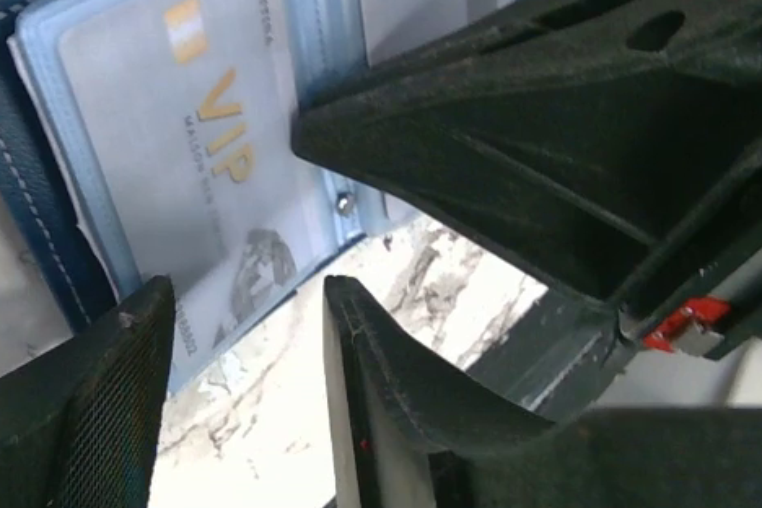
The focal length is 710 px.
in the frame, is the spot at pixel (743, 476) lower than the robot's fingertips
yes
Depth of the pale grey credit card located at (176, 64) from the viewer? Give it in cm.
approximately 13.8 cm
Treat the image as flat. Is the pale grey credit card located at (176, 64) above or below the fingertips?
above
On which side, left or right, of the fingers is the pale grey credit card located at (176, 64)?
left
